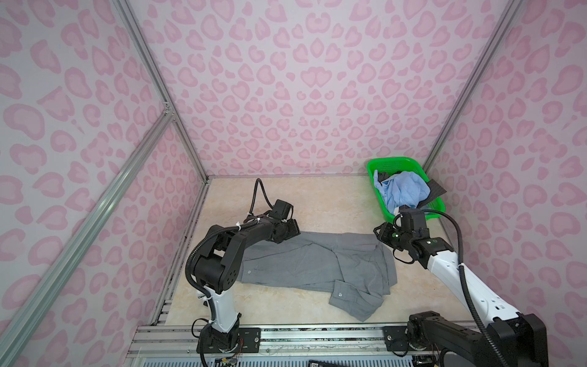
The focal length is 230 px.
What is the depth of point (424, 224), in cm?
63.8
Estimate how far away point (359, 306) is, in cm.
80.6
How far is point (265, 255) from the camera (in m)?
0.929
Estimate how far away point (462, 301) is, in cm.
48.8
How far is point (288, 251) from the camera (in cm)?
94.5
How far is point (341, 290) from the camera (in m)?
0.830
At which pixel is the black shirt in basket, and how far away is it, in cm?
(436, 190), 100.9 cm
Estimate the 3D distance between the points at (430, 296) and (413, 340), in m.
0.232
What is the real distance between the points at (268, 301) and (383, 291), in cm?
41.8
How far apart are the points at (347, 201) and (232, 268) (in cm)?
73.2
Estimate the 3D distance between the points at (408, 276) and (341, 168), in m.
0.607
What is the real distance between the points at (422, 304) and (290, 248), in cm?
52.6
